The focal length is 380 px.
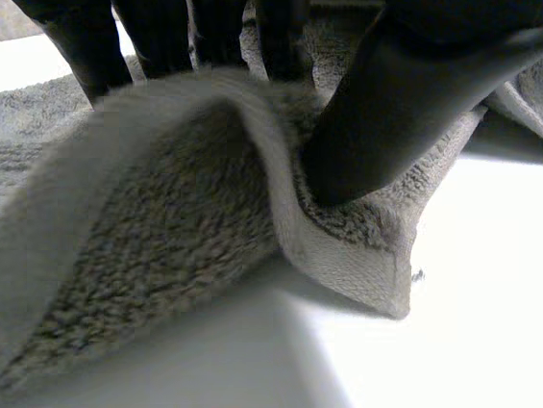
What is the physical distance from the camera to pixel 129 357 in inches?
7.32

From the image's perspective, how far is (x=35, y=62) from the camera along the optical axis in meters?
0.476

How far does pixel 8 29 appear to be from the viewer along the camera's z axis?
560 millimetres

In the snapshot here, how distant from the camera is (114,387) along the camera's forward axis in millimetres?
178

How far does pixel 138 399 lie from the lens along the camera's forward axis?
175 millimetres

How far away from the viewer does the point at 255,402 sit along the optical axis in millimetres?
178

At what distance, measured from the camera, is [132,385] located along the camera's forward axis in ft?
0.588

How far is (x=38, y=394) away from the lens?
0.541 feet

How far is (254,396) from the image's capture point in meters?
0.180
